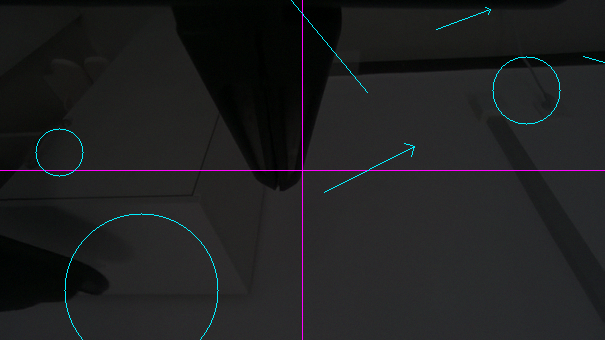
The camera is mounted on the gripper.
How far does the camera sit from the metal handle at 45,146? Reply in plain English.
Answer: 18.0 inches, roughly.
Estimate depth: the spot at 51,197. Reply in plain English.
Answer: 15.1 inches.
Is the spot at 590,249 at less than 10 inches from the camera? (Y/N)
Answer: N
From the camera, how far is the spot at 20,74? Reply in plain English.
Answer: Somewhere near 28.8 inches.
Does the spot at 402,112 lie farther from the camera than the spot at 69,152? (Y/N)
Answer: Y
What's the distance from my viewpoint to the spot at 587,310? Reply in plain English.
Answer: Around 21.4 inches.
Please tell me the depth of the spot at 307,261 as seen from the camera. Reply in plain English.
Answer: The camera is 25.1 inches from the spot at 307,261.
